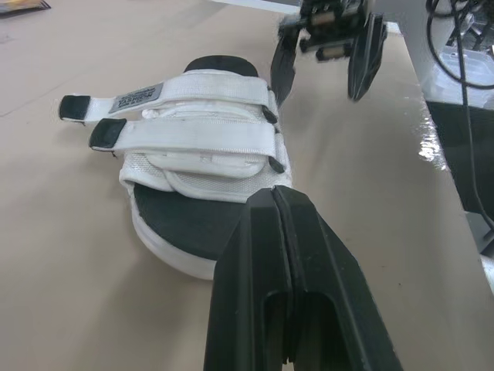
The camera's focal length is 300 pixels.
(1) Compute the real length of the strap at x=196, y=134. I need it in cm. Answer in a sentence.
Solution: Along its longest axis, the strap at x=196, y=134 measures 11.1 centimeters.
